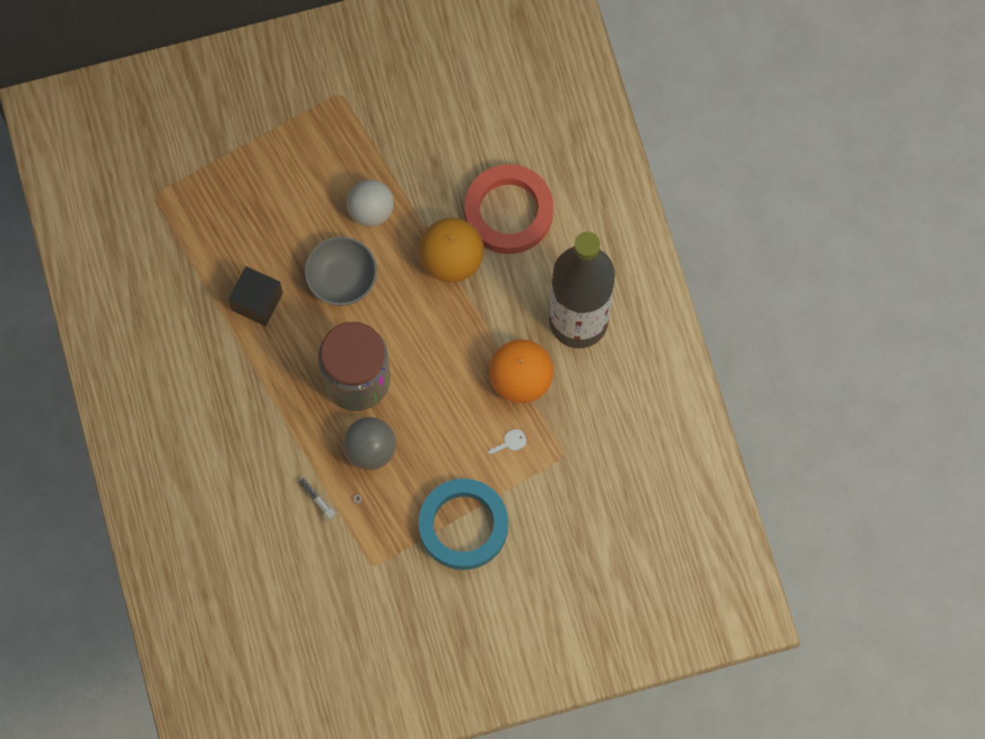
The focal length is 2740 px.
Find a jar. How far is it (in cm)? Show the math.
Position in the image: (354, 366)
Opposite edges: (321, 372), (387, 359)
Apparent size = √((387 - 321)² + (372 - 359)²) = 67 px
Real size ≈ 8.3 cm
Depth = focal length × real size / apparent size = 2740 × 8.3 / 67 = 339.4 cm
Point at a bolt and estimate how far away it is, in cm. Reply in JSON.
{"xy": [318, 500], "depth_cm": 343.5}
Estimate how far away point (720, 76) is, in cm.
458.7
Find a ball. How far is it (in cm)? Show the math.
Position in the image: (369, 202)
Opposite edges: (346, 202), (392, 202)
Apparent size = 392 - 346 = 46 px
Real size ≈ 5.9 cm
Depth = focal length × real size / apparent size = 2740 × 5.9 / 46 = 351.4 cm
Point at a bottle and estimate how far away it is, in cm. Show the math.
Position in the image: (581, 293)
Opposite edges: (552, 286), (612, 293)
Apparent size = √((612 - 552)² + (293 - 286)²) = 60 px
Real size ≈ 7.4 cm
Depth = focal length × real size / apparent size = 2740 × 7.4 / 60 = 337.9 cm
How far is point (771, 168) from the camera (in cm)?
454.1
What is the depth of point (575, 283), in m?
3.302
